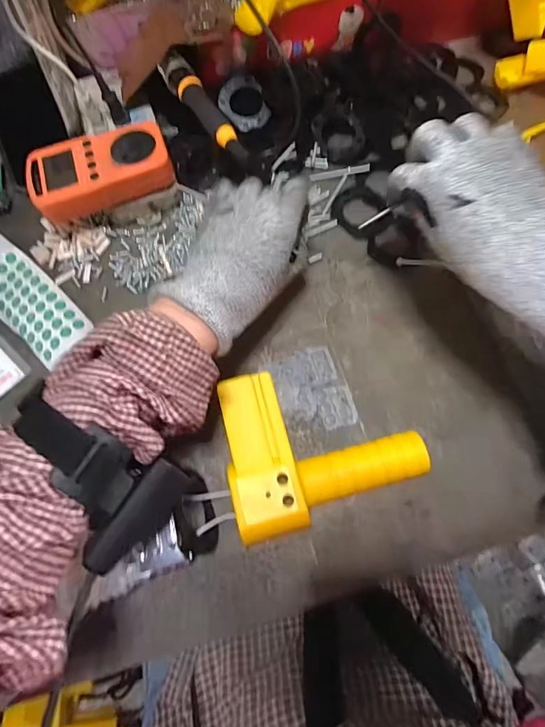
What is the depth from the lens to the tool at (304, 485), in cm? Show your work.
Edge pixels: (228, 465), (431, 465)
True size parallel to the image plane ≈ 16.0 cm
Apparent size = 431 − 228 = 203 px
Focal length ≈ 430 px
Distance from the camera = focal length × true size / apparent size = 430 × 16.0 / 203 = 33.9 cm
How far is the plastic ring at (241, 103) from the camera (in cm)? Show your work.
Edge pixels: (226, 81), (264, 126)
True size parallel to the image plane ≈ 6.3 cm
Apparent size = √((264 − 226)² + (126 − 81)²) = 59 px
Distance from the camera = focal length × true size / apparent size = 430 × 6.3 / 59 = 45.9 cm
